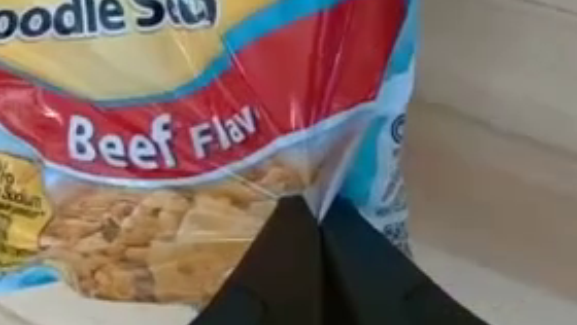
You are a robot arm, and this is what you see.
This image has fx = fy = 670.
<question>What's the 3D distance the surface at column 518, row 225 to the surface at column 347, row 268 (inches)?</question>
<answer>3.9in.</answer>
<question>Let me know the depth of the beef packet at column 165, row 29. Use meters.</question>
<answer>0.108m.</answer>
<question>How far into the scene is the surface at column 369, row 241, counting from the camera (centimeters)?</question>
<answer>8.9cm.</answer>
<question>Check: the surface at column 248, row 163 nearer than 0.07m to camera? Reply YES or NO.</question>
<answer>NO.</answer>
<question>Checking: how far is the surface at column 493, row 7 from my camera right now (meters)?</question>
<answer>0.155m.</answer>
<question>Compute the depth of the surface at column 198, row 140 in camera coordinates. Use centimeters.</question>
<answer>11.2cm.</answer>
